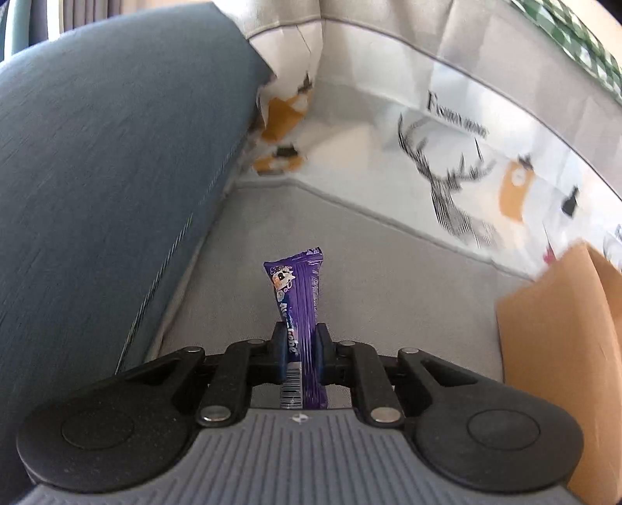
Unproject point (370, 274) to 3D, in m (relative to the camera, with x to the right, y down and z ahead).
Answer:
(0.061, 0.012, 0.252)

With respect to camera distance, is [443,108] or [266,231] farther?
[443,108]

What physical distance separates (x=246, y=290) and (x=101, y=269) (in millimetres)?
127

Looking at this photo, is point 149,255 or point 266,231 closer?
point 149,255

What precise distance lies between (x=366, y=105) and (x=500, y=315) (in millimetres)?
310

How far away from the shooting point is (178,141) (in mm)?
147

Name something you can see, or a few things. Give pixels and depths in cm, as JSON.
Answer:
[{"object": "grey sofa seat", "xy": [369, 280], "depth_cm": 24.9}, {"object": "purple candy bar", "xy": [297, 295], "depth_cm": 13.3}, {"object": "blue cushion", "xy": [109, 194], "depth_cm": 9.9}]

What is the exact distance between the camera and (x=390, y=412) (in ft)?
0.197

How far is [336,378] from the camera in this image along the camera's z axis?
0.094 m

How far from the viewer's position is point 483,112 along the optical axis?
1.102 ft

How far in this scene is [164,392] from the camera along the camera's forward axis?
0.215 ft

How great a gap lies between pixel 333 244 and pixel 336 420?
0.207 m

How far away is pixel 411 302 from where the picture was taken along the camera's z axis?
0.807 ft

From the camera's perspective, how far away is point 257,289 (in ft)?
0.725

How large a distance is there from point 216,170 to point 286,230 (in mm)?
82

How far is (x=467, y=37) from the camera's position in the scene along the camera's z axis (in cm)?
26.7

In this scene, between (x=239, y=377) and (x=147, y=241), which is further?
(x=147, y=241)

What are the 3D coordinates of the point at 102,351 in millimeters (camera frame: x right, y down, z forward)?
(-94, 43, 108)
